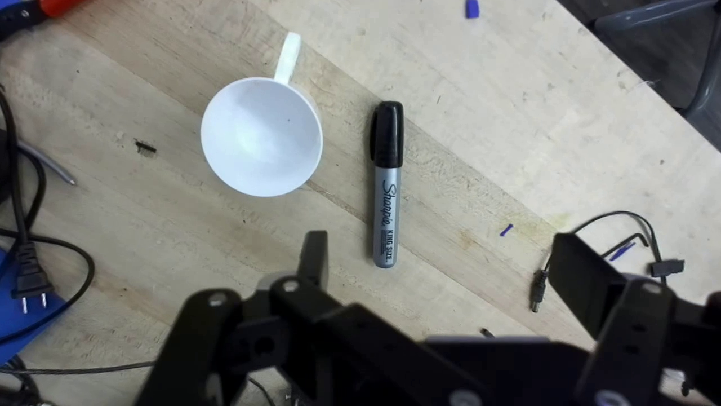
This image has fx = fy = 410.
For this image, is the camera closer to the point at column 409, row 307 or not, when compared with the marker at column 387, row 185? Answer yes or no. no
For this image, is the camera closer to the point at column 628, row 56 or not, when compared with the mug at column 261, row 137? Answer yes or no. no
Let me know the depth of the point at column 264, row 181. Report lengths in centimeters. about 28.0 centimeters
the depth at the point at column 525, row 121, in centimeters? about 34.3 centimeters
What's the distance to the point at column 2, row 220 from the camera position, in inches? about 13.8 inches
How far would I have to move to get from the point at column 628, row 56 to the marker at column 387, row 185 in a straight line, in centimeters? about 127.1 centimeters
